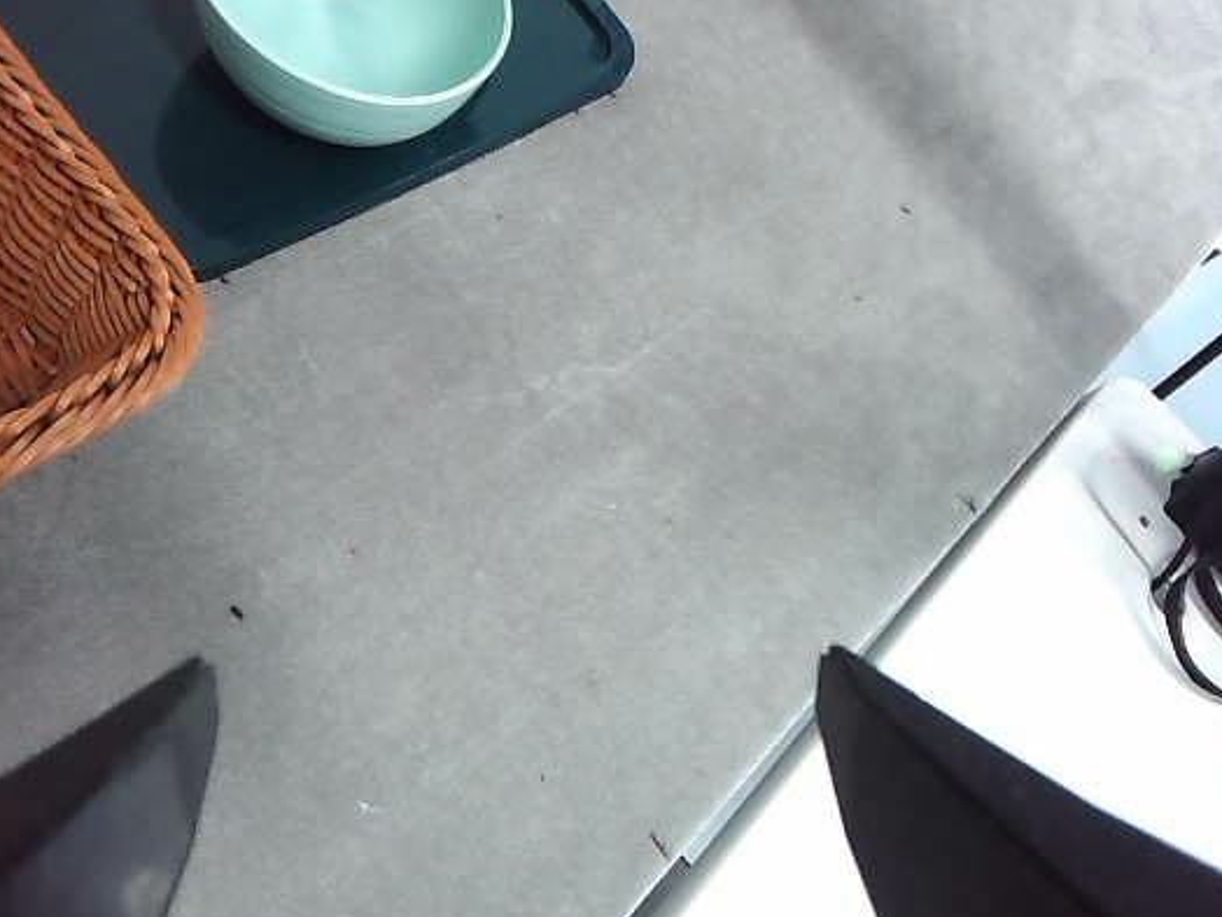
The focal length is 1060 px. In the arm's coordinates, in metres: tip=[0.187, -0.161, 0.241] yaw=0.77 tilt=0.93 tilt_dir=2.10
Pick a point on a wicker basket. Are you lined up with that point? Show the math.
Wicker basket: at (24, 304)
Spot straight below the gripper: (285, 906)
Gap right in the image ≈ -0.104 m
Gap up in the image ≈ 0.168 m
Image right, in the arm's axes = (cos(yaw), sin(yaw)) = (cos(0.77), sin(0.77)) = (0.718, 0.696)
Image up, in the arm's axes = (-sin(yaw), cos(yaw)) = (-0.696, 0.718)
Move = gap right × image right + gap up × image up = -0.104 × (0.718, 0.696) + 0.168 × (-0.696, 0.718) = (-0.192, 0.048) m
New position = tip + move = (0.187, -0.161) + (-0.192, 0.048) = (-0.005, -0.113) m
Length of the move = √((-0.192)² + 0.048²) = 0.198 m
Lined up (within 0.02 m)? 0.198 ≥ 0.02, so no
